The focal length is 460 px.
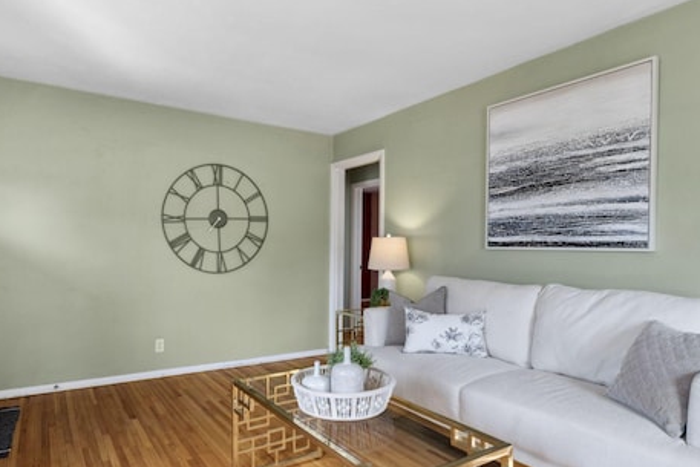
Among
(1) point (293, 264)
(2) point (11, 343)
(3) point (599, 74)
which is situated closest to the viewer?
(3) point (599, 74)

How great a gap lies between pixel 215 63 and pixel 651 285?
2.85 m

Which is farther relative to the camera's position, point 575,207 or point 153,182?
point 153,182

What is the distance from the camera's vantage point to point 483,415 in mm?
2058

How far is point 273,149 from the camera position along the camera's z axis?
4424 mm

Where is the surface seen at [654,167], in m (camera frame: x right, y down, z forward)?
(1.53, -0.33, 2.43)

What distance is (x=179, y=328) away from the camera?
12.5ft

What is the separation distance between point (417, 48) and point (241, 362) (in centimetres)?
298

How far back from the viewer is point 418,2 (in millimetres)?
2337

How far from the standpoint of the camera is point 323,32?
263 cm

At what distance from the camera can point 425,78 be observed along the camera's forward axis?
11.0 feet

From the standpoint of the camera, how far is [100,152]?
352 centimetres

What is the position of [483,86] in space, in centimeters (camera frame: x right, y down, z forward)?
(93, -102, 333)

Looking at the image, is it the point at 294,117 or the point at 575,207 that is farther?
the point at 294,117

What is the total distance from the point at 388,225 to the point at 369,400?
2553 millimetres

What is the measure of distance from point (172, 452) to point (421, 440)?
58.8 inches

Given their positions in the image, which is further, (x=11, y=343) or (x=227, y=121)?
(x=227, y=121)

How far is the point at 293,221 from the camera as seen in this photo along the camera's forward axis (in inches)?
178

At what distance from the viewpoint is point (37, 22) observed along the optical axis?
95.4 inches

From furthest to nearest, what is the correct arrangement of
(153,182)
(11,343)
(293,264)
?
(293,264) → (153,182) → (11,343)

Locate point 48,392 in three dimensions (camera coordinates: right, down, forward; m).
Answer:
(-2.26, 1.19, 3.22)

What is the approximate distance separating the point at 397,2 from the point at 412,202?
71.1 inches

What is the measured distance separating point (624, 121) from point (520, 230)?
83cm
